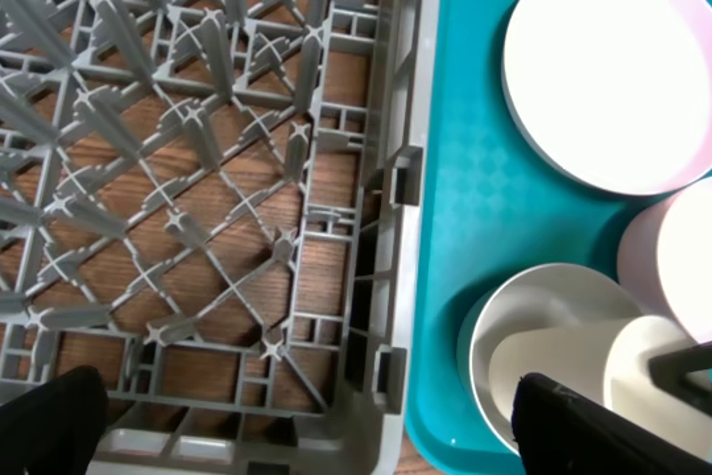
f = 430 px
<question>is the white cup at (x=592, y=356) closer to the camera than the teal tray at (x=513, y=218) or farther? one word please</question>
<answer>closer</answer>
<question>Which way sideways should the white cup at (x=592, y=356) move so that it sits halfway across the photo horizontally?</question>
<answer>left</answer>
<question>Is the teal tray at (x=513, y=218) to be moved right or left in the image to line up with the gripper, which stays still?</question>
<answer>left</answer>
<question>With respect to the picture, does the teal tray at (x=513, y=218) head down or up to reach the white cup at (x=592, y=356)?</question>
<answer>down</answer>
